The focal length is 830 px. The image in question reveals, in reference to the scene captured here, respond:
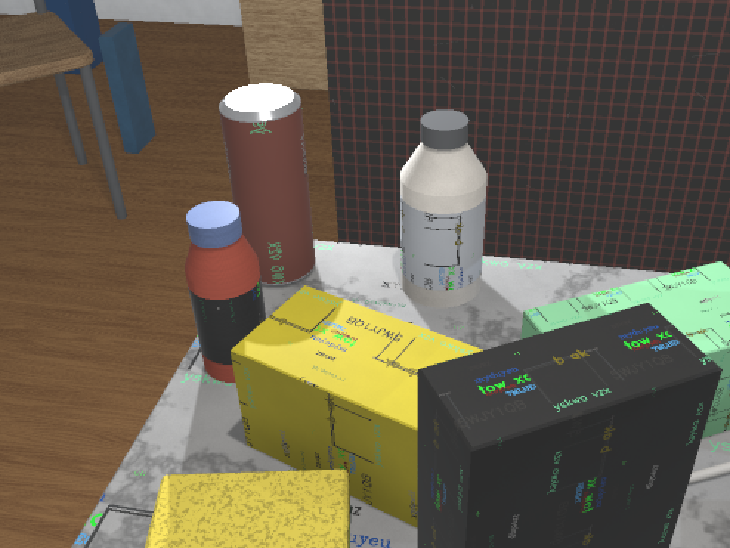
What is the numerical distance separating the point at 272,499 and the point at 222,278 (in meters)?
0.132

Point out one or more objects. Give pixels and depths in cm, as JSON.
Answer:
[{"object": "bottle", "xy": [222, 284], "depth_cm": 46.9}, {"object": "box", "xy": [340, 393], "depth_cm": 39.7}, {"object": "sponge", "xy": [248, 542], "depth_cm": 38.1}]

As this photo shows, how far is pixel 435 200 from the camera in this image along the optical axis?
0.518 meters

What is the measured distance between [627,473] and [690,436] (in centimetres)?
2.4

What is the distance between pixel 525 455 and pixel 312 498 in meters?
0.184

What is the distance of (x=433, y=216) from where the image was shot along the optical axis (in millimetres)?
525

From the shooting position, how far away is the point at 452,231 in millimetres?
531

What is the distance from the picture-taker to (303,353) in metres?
0.422

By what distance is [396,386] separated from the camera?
0.400m

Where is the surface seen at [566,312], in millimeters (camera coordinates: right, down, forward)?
(110, 21, 448)

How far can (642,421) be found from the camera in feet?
0.832

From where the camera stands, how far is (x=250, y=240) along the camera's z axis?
1.877 feet

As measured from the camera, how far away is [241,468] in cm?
45.6

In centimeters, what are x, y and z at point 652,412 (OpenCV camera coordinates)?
(8.8, 4.3, 25.3)

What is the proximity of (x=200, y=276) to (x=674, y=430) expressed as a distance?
287 mm
